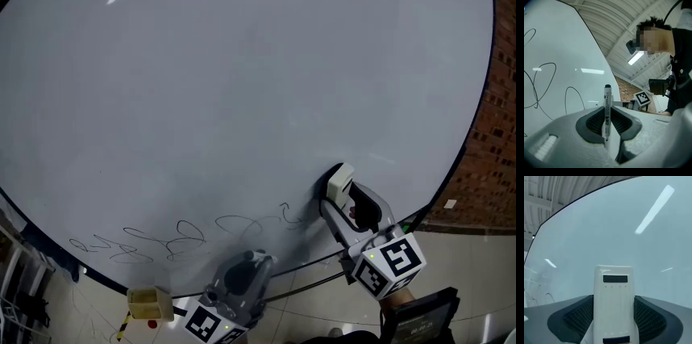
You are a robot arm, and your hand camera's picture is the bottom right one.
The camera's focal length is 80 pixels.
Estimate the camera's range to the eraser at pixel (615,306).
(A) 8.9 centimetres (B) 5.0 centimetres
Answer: (A)
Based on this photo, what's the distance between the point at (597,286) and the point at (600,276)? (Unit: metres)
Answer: 0.011 metres.
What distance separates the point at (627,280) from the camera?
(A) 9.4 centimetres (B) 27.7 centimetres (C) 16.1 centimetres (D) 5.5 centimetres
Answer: (A)
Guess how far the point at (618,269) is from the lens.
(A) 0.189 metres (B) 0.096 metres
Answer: (B)
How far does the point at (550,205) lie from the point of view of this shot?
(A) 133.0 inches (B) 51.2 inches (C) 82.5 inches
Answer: (B)
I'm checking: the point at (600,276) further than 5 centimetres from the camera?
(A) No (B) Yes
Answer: (B)
